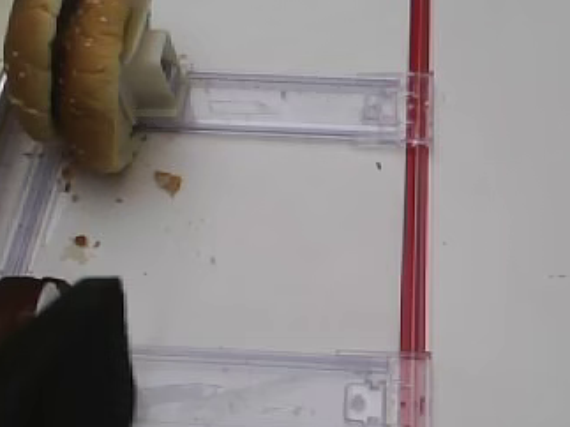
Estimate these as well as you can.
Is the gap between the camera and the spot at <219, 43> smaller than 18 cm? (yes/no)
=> No.
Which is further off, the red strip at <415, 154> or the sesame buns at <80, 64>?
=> The red strip.
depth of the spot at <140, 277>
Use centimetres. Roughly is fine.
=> Roughly 37 cm.
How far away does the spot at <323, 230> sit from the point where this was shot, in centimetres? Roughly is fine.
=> Roughly 37 cm.
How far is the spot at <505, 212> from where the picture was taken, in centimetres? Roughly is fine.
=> Roughly 37 cm.
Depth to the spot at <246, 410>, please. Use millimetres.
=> Roughly 339 mm.
